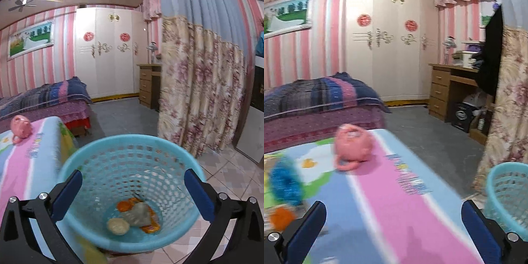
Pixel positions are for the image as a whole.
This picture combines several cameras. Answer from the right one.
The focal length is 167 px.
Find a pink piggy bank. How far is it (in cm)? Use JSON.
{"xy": [352, 144], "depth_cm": 32.9}
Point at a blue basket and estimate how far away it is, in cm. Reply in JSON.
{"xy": [524, 203], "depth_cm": 35.0}
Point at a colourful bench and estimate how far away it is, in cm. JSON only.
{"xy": [382, 227], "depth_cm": 22.6}
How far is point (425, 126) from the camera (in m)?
1.891
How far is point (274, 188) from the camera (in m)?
0.243
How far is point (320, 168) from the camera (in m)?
0.343
